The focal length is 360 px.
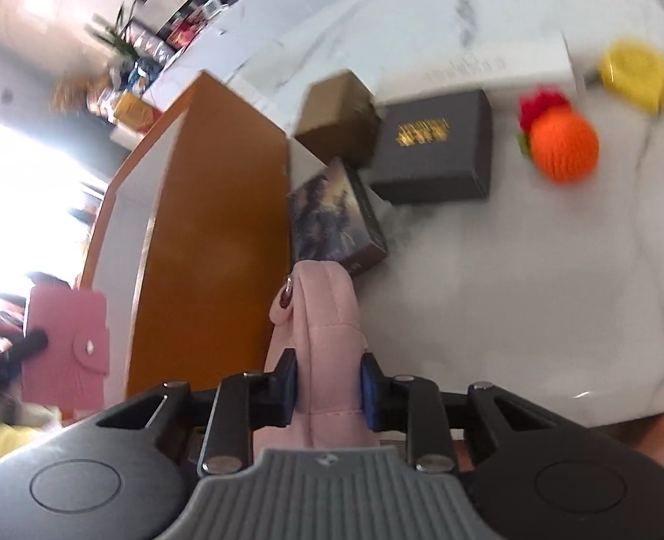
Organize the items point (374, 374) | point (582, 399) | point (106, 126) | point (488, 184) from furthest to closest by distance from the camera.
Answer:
point (106, 126), point (488, 184), point (582, 399), point (374, 374)

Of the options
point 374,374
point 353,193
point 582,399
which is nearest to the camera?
point 374,374

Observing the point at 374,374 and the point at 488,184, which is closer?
the point at 374,374

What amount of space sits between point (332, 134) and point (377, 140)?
3.2 centimetres

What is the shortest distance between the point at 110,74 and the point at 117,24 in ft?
1.330

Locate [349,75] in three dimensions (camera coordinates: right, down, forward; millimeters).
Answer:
(13, -145, 242)

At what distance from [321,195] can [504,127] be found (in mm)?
142

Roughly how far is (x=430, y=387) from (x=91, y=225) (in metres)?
3.036

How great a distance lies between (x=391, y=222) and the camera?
24.9cm

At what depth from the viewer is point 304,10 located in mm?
1396

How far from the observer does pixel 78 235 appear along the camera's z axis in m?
2.313

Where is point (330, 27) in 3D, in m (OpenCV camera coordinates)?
(-0.002, -0.341, 0.427)

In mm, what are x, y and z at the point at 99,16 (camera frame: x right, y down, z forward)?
(-1400, -1540, 1434)

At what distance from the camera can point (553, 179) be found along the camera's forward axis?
6.61 inches

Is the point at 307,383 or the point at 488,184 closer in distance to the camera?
the point at 307,383

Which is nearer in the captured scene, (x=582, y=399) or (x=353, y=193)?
(x=582, y=399)

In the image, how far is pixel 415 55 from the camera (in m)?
0.299

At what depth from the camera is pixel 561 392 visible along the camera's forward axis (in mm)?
146

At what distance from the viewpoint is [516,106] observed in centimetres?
20.1

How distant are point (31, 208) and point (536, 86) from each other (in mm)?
2941

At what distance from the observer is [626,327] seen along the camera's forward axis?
13.5 centimetres

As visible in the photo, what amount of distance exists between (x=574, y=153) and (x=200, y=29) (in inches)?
82.14

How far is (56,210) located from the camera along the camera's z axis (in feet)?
6.978
